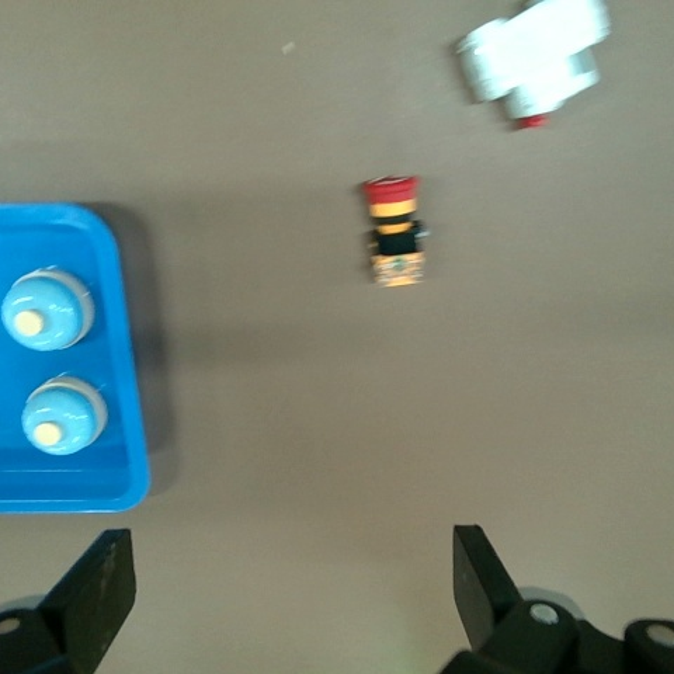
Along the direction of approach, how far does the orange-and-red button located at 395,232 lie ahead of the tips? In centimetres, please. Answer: The orange-and-red button located at 395,232: 24.6 centimetres.
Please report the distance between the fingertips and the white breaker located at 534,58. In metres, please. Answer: About 0.338 metres straight-line.
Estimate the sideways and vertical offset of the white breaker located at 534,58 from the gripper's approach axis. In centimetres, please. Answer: The in-plane displacement from the gripper axis to the white breaker located at 534,58 amounts to 14.6 centimetres right and 21.9 centimetres up.
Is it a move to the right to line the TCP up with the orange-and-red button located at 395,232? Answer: yep
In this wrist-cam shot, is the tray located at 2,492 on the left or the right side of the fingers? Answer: From what I can see, left.
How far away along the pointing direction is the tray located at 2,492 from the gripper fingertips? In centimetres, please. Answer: Around 30.6 centimetres forward.
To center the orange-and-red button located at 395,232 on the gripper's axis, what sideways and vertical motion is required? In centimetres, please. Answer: Move the gripper 6.1 centimetres right and 11.0 centimetres up.
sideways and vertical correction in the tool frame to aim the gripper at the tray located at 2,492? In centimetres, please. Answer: The in-plane displacement from the gripper axis to the tray located at 2,492 amounts to 27.6 centimetres left and 11.2 centimetres down.
